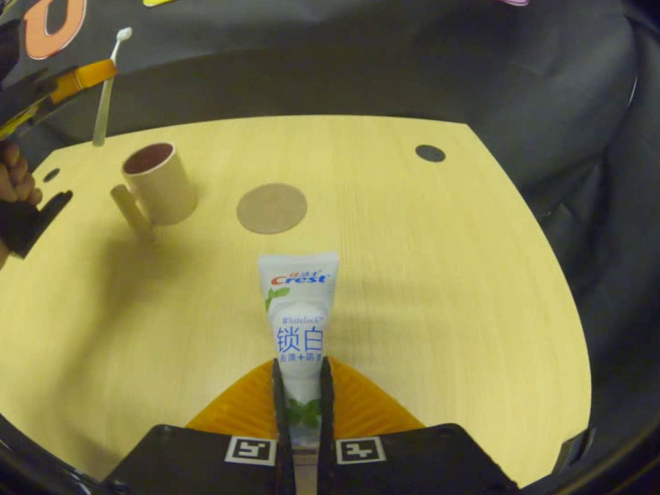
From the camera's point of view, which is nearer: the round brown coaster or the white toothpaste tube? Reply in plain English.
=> Looking at the round brown coaster and the white toothpaste tube, the camera sits closer to the white toothpaste tube.
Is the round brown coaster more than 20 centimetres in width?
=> No.
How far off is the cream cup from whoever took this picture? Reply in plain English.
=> The depth of the cream cup is 31.3 centimetres.
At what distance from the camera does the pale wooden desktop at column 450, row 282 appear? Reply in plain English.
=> By my estimate, the pale wooden desktop is 29.1 centimetres from the camera.
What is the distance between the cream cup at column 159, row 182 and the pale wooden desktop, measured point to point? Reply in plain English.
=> The distance separating the cream cup and the pale wooden desktop is roughly 36.7 centimetres.
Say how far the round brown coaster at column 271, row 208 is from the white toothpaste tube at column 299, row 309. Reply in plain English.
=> The white toothpaste tube lies at a distance from the round brown coaster of about 25.0 centimetres.
